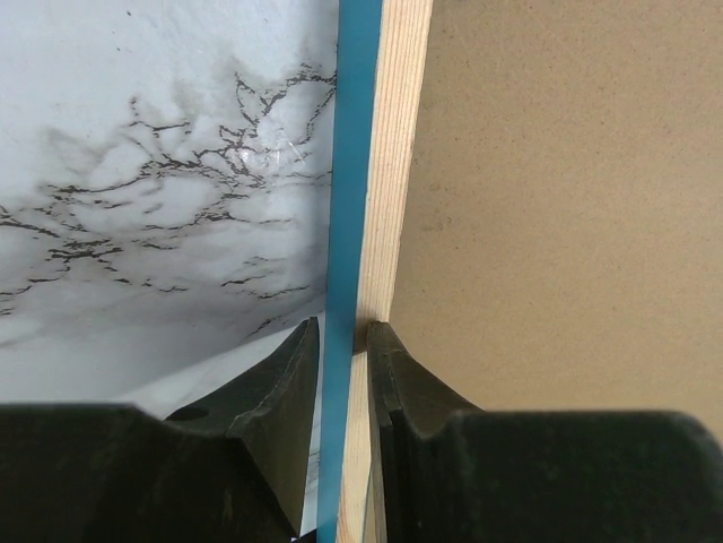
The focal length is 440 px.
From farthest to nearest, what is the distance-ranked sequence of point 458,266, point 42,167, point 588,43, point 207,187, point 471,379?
1. point 471,379
2. point 458,266
3. point 588,43
4. point 207,187
5. point 42,167

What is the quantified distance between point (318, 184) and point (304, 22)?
4.3 centimetres

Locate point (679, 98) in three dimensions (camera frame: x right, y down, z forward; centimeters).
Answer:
(12.4, -7.0, 17.2)

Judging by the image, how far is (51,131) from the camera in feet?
0.308

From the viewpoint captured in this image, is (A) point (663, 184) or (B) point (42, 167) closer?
(B) point (42, 167)

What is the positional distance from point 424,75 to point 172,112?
73 mm

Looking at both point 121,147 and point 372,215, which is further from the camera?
point 372,215

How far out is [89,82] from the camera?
0.306ft

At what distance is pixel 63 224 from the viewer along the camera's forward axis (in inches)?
4.07

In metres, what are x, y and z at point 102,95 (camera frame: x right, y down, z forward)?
(-0.057, -0.040, 0.096)

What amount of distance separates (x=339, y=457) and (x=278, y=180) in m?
0.116

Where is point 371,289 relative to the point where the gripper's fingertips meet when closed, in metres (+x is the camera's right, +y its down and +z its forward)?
(0.009, -0.015, -0.003)

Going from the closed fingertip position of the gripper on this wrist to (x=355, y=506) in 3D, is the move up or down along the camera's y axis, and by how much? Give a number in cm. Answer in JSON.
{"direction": "down", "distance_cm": 8.7}

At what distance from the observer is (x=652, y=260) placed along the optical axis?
0.724 ft

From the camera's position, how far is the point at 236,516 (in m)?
0.055

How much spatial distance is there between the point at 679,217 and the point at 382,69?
176 millimetres

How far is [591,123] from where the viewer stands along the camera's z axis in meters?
0.165

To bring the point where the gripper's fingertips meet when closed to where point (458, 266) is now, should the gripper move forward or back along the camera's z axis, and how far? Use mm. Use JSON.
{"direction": "forward", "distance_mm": 33}

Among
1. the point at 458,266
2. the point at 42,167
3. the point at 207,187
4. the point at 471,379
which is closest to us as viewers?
the point at 42,167

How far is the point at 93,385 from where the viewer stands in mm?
127

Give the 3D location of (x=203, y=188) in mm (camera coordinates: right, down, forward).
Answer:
(-43, -23, 117)

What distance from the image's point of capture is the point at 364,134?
12.3 cm

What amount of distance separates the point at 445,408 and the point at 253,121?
0.086m

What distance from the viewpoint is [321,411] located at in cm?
17.7

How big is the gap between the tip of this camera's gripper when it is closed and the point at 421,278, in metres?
0.044

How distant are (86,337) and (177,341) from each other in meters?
0.024

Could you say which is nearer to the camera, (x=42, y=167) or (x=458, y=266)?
(x=42, y=167)
